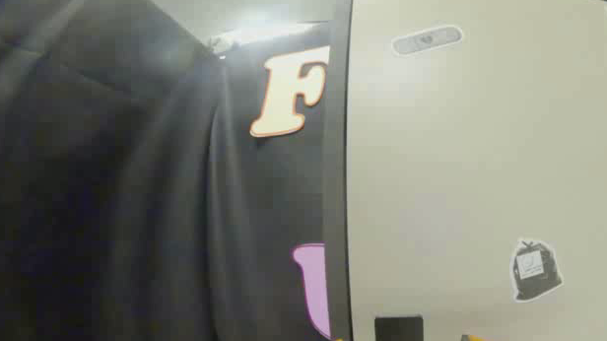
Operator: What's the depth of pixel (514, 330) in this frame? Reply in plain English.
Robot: Pixel (514, 330) appears at a camera distance of 12.3 cm.
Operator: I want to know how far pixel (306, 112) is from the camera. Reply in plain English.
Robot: Relative to the camera, pixel (306, 112) sits at a depth of 88.3 cm.
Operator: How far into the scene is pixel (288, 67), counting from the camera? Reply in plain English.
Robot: Seen from the camera, pixel (288, 67) lies at a depth of 97.4 cm.
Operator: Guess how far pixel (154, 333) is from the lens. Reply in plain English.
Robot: The scene depth at pixel (154, 333) is 62.2 cm.
